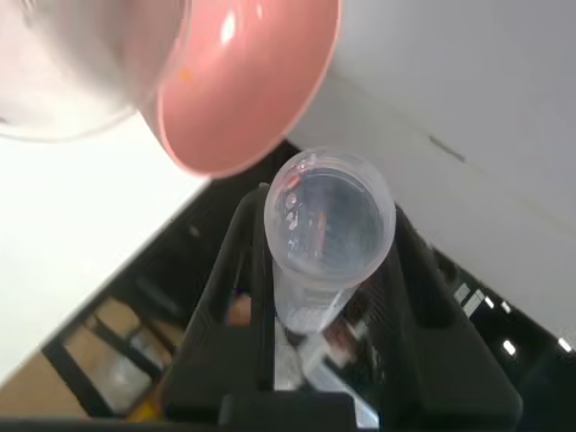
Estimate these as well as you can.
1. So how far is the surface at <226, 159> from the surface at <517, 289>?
47.9 cm
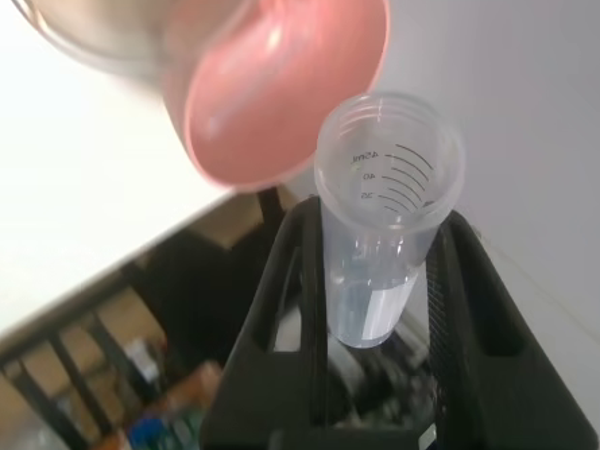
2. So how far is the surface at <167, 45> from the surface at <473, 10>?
20.1 cm
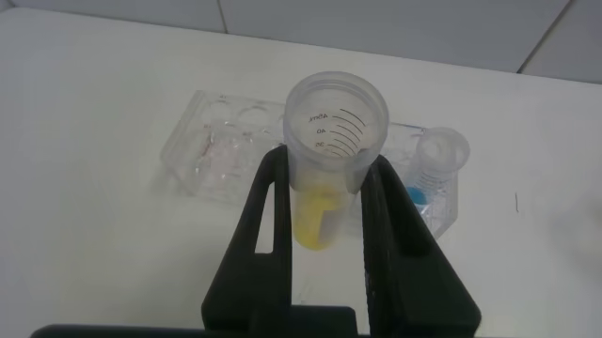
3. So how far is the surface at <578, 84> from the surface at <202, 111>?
46.3 cm
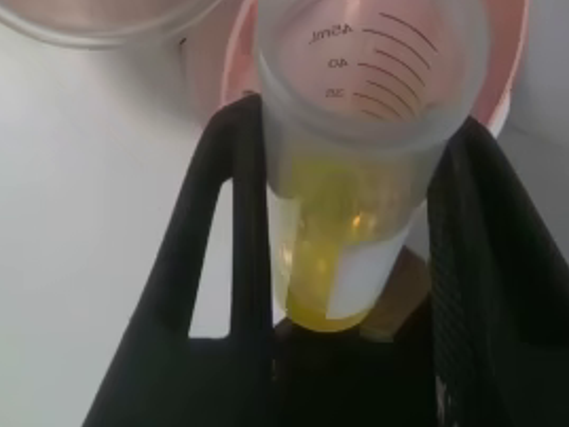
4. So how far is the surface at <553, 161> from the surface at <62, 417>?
34.2 cm
